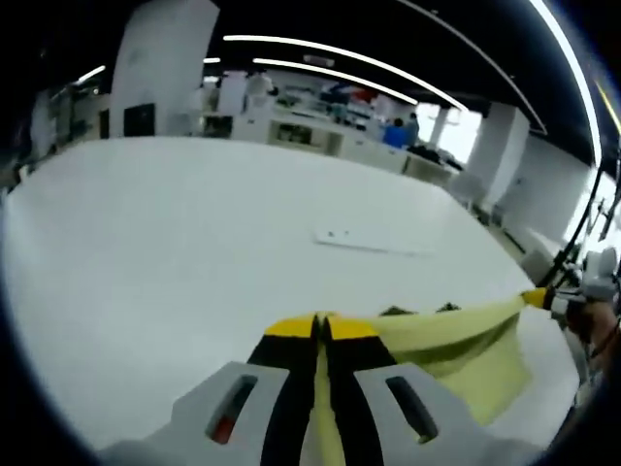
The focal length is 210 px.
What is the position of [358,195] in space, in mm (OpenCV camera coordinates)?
(107, -91, 545)

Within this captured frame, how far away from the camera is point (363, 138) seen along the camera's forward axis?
2.02m

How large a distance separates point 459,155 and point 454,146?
1.135 feet

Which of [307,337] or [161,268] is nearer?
[307,337]

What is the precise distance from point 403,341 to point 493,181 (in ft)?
13.95

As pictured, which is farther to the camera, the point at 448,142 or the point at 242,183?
the point at 448,142

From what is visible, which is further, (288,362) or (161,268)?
(161,268)

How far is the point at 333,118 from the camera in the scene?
188.81 inches

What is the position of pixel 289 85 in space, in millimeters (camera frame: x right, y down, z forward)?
(-841, -4126, 4877)

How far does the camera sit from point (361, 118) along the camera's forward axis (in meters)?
4.86

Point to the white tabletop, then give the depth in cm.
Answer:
[175,243], 24.6 cm

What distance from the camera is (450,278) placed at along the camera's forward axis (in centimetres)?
32.8

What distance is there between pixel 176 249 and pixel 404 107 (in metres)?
6.75

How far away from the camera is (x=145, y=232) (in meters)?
0.24

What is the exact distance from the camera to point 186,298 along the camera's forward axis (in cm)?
18.7

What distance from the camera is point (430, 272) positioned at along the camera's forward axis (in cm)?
33.0

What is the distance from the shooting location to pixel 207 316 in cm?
17.8

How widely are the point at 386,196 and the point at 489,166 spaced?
403.2 centimetres

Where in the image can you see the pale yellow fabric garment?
(456, 335)
